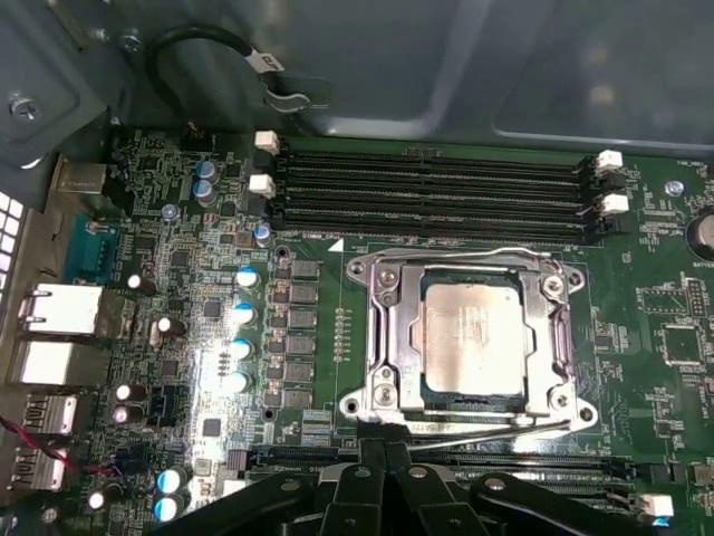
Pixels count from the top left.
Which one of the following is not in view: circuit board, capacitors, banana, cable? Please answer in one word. Banana
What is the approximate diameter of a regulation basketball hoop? A regulation basketball hoop is approximately 46 centimetres (18 inches) in diameter.
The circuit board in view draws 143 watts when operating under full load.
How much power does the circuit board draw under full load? The circuit board draws 143 watts under full load.
In this picture, how far from the camera is the green motherboard @ [179, 279] in inches? 7.3 in.
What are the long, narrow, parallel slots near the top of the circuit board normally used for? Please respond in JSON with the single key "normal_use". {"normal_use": "holding memory modules"}
How much distance separates the camera from the cpu @ [469, 334] in inches? 7.0 in, roughly.
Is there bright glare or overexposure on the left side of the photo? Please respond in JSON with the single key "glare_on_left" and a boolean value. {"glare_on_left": true}
